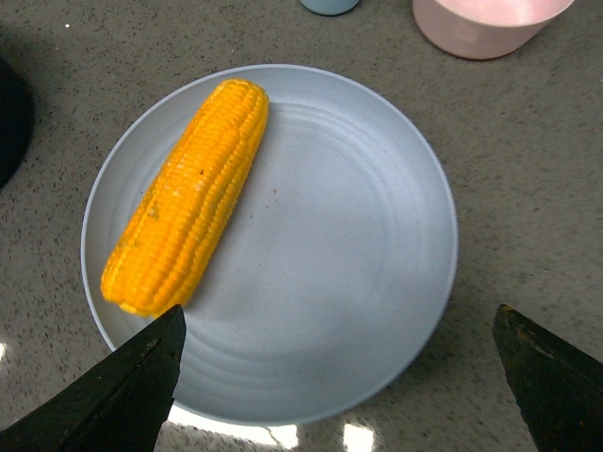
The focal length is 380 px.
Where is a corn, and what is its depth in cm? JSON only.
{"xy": [157, 261], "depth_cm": 19.9}
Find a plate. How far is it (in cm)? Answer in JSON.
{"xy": [321, 296], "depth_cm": 23.4}
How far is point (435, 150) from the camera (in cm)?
26.8
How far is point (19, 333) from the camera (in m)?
0.237
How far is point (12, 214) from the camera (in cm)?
26.2
